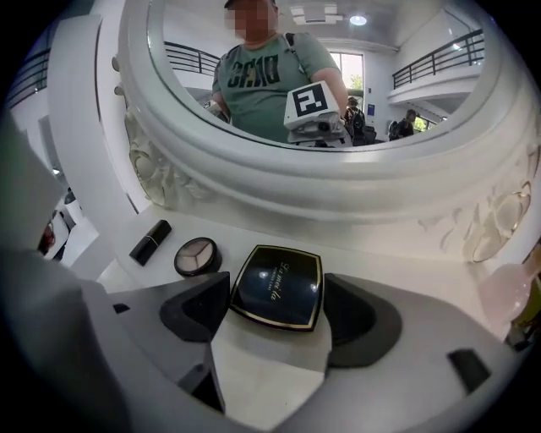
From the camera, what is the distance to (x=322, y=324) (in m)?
0.079

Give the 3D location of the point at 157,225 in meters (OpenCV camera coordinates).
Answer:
(-0.176, 0.017, 0.156)

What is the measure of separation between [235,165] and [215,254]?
88mm

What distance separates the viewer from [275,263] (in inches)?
4.11

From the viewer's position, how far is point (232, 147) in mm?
92

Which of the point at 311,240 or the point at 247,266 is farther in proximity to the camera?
the point at 311,240

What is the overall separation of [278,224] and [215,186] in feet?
0.246

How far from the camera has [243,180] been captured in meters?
0.097

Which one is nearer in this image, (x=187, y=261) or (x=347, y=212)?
(x=347, y=212)

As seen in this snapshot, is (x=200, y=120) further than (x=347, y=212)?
Yes

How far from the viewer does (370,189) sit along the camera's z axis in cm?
6.9

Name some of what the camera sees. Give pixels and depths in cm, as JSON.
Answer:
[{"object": "black compact", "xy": [276, 287], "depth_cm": 8.9}]

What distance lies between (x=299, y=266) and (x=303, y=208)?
0.049 metres

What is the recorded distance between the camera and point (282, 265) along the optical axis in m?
0.103

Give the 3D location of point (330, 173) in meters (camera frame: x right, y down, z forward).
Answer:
(0.037, -0.026, 0.075)

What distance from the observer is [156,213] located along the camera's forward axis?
8.34 inches

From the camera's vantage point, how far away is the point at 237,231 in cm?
16.6

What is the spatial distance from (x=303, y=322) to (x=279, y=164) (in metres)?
0.109
